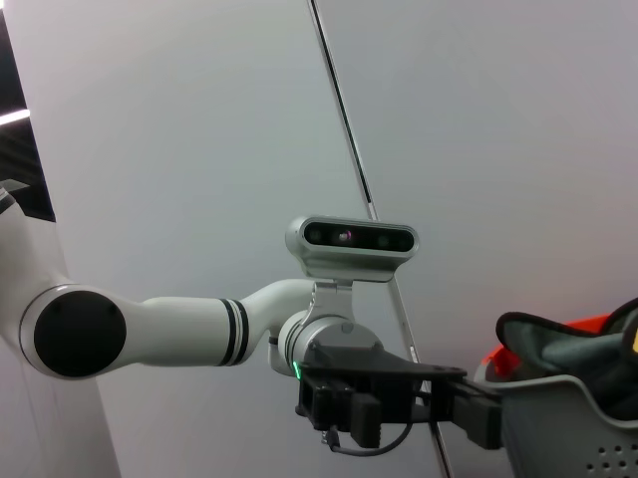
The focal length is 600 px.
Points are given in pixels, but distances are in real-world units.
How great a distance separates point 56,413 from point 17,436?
186 millimetres

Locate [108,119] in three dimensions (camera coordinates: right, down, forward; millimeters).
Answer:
(-270, -152, 756)

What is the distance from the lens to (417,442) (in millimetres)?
689

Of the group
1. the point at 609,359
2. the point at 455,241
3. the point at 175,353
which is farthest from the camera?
the point at 455,241

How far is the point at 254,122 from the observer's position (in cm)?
72.3

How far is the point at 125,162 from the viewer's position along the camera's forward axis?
750 millimetres

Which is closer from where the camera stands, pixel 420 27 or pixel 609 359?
pixel 609 359

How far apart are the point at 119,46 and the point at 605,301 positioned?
65.2 centimetres

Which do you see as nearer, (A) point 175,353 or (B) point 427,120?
(A) point 175,353

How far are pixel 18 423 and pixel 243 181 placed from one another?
167.4cm

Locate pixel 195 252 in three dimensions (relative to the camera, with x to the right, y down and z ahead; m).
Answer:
(-0.156, 0.014, 0.728)

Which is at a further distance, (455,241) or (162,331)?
(455,241)

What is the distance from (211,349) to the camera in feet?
1.678

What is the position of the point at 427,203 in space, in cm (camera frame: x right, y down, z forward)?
(11.7, -4.3, 69.9)

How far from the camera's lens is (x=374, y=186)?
0.704 meters

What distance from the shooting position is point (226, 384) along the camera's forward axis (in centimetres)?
71.3

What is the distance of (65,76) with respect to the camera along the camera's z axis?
0.769 meters

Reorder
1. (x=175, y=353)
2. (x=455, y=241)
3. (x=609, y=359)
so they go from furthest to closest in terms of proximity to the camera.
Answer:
(x=455, y=241) → (x=175, y=353) → (x=609, y=359)

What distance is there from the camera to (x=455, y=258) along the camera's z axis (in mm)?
694

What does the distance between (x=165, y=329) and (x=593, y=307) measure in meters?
0.473

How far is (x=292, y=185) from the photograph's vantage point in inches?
28.10

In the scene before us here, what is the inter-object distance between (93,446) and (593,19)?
2.189 meters

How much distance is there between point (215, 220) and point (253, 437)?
25.9 centimetres
